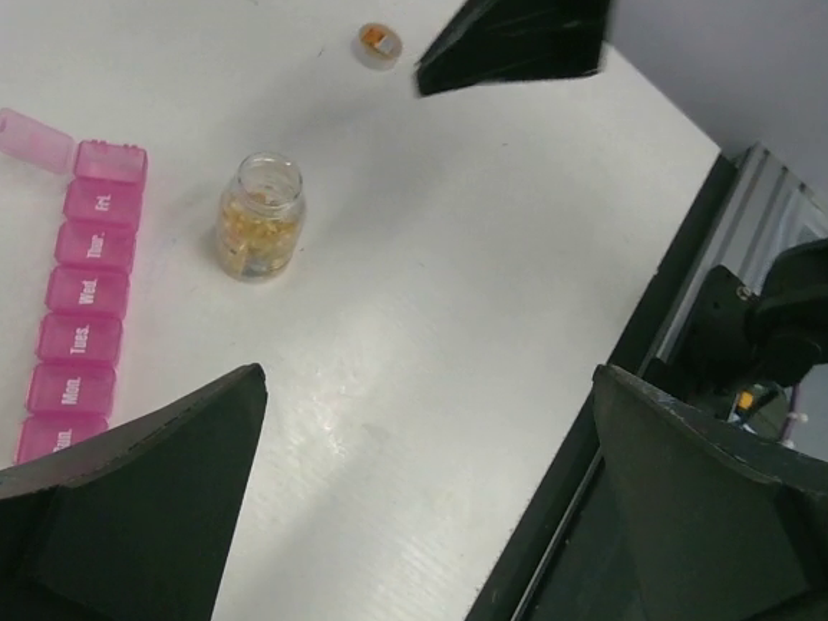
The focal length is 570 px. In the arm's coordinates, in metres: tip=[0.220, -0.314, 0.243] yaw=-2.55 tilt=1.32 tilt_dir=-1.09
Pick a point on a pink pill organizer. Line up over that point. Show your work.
Pink pill organizer: at (72, 389)
Spot straight below the gripper: (293, 479)
Offset right in the image: about -0.123 m
Offset up in the image: about 0.038 m
Image right, in the arm's axes = (cos(yaw), sin(yaw)) = (cos(-2.55), sin(-2.55)) = (-0.830, -0.558)
Image up, in the arm's axes = (-sin(yaw), cos(yaw)) = (0.558, -0.830)
Move = offset right * image right + offset up * image up = -0.123 * (-0.830, -0.558) + 0.038 * (0.558, -0.830) = (0.123, 0.037) m
Goal = tip + move = (0.220, -0.314) + (0.123, 0.037) = (0.343, -0.277) m
Length of the move = sqrt(0.123^2 + 0.037^2) = 0.128 m
Already lined up (within 0.02 m)? 0.128 >= 0.02, so no
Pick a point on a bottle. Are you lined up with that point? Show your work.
Bottle: at (263, 207)
Spot straight below the gripper: (293, 479)
Offset right in the image: about -0.042 m
Offset up in the image: about 0.131 m
Image right, in the arm's axes = (cos(yaw), sin(yaw)) = (cos(-2.55), sin(-2.55)) = (-0.830, -0.558)
Image up, in the arm's axes = (-sin(yaw), cos(yaw)) = (0.558, -0.830)
Move = offset right * image right + offset up * image up = -0.042 * (-0.830, -0.558) + 0.131 * (0.558, -0.830) = (0.108, -0.085) m
Goal = tip + move = (0.220, -0.314) + (0.108, -0.085) = (0.328, -0.399) m
Length of the move = sqrt(0.108^2 + (-0.085)^2) = 0.137 m
Lined up (within 0.02 m)? 0.137 >= 0.02, so no
